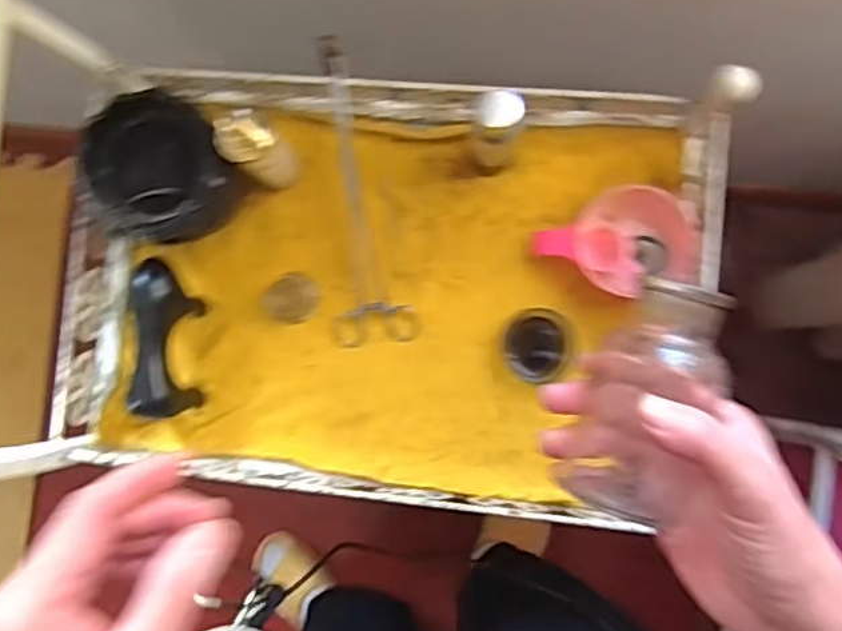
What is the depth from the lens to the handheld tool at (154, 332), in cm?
64.9
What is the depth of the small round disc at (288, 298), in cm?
66.5
